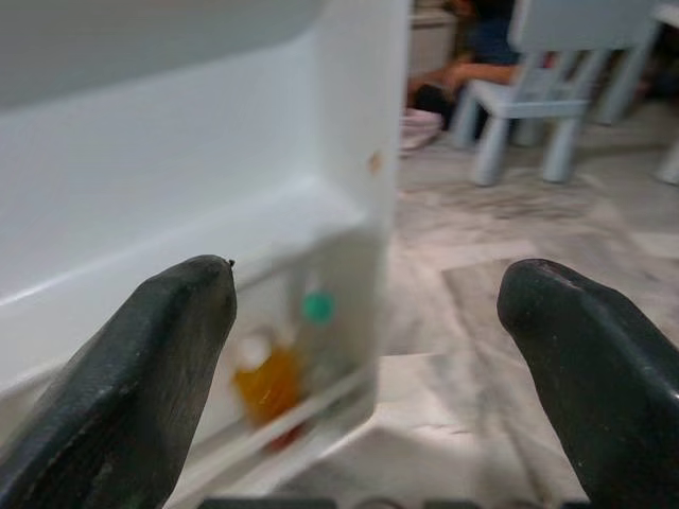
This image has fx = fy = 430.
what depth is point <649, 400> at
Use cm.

6.3cm

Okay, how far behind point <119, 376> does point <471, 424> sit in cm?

81.8cm

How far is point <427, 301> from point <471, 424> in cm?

31.4cm

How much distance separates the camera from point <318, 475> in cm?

81.8cm

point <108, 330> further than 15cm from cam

no

